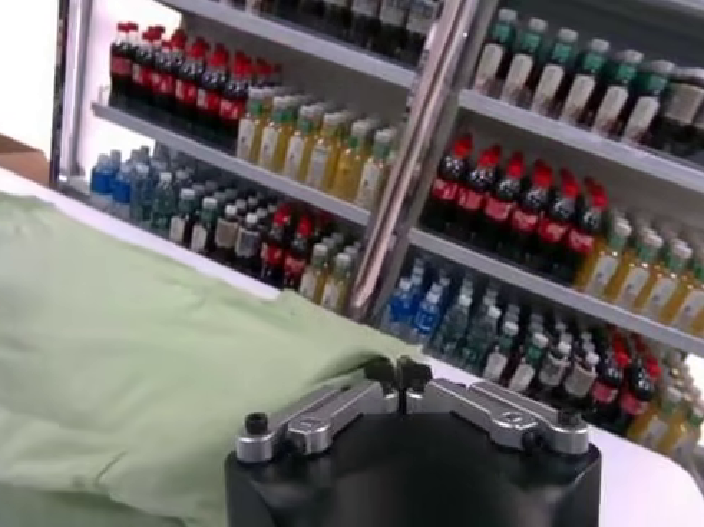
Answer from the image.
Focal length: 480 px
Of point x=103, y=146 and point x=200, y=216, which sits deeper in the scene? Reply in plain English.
Point x=103, y=146 is the farther one.
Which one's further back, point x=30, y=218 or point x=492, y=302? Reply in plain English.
That would be point x=492, y=302.
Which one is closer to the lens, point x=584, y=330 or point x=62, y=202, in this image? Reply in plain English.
That's point x=62, y=202.
